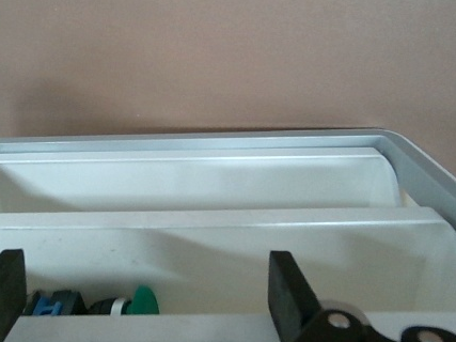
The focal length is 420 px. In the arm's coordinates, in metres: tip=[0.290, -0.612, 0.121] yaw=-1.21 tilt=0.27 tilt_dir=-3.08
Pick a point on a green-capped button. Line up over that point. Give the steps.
Green-capped button: pixel (138, 300)
Going straight down, the gripper lands at: (147, 274)
Gap right in the picture ≈ -0.011 m
Gap up in the picture ≈ -0.043 m
Picture right, in the arm's axes = (cos(yaw), sin(yaw)) = (cos(-1.21), sin(-1.21)) = (0.353, -0.936)
Picture up, in the arm's axes = (-sin(yaw), cos(yaw)) = (0.936, 0.353)
Move = gap right × picture right + gap up × picture up = -0.011 × (0.353, -0.936) + (-0.043) × (0.936, 0.353) = (-0.044, -0.005) m
Goal = tip + move = (0.290, -0.612) + (-0.044, -0.005) = (0.246, -0.617) m
Length of the move = √((-0.044)² + (-0.005)²) = 0.044 m
Lined up already (within 0.02 m)? 0.044 ≥ 0.02, so no
